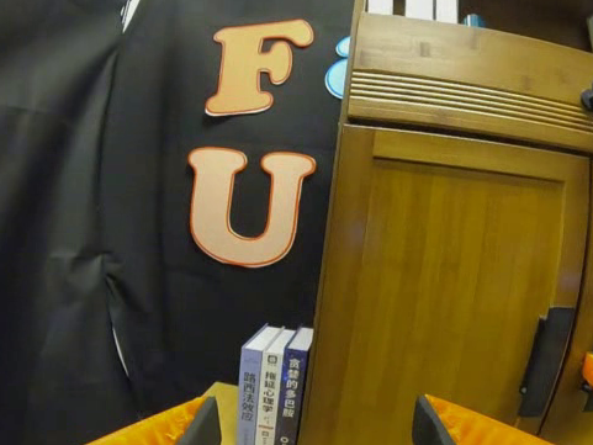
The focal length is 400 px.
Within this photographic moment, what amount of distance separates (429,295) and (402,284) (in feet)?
0.097

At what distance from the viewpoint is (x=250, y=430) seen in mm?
566

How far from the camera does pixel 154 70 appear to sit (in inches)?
38.73

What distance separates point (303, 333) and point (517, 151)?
48.3 cm

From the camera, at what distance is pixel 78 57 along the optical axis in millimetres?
819

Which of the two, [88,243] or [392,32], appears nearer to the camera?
[392,32]

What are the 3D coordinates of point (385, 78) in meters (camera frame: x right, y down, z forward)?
(0.087, -0.163, 0.362)

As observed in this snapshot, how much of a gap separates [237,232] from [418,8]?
67.6 cm

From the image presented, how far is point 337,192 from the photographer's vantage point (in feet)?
1.185

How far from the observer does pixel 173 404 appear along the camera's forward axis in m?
0.997

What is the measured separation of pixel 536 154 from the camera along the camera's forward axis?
33.6cm

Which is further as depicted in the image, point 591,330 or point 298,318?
point 298,318

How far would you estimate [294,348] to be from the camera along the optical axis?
0.562 m

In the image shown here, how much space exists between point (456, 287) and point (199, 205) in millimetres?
724

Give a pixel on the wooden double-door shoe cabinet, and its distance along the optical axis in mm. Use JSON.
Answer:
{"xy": [459, 302], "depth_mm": 349}

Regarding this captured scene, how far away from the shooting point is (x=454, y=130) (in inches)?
13.85

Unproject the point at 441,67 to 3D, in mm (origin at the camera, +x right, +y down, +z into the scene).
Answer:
(147, -180, 354)
